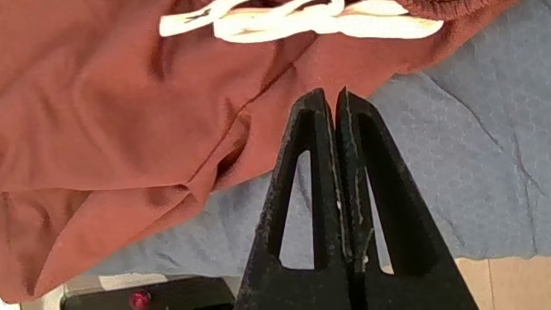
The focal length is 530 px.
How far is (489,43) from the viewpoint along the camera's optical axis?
0.289 m

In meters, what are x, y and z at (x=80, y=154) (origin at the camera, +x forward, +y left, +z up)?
(0.326, 0.118, 0.001)

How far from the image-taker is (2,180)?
361 millimetres

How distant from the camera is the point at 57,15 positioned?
336 millimetres

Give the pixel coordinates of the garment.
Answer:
[84,33]

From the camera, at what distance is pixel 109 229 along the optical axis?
0.351m

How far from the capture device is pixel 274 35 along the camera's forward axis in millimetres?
267

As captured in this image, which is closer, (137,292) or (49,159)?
(49,159)

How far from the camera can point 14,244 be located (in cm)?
38.4

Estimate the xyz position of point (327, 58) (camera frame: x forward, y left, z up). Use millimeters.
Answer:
(276, -27, 51)

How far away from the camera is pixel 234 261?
0.386m

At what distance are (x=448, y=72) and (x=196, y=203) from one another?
0.559ft

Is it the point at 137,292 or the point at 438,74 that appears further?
the point at 137,292

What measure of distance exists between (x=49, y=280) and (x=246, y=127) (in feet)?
0.616

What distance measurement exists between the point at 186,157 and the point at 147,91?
45 mm

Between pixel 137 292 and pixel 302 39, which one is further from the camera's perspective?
pixel 137 292

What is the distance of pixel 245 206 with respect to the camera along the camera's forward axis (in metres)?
0.351

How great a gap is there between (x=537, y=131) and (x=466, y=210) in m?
0.064
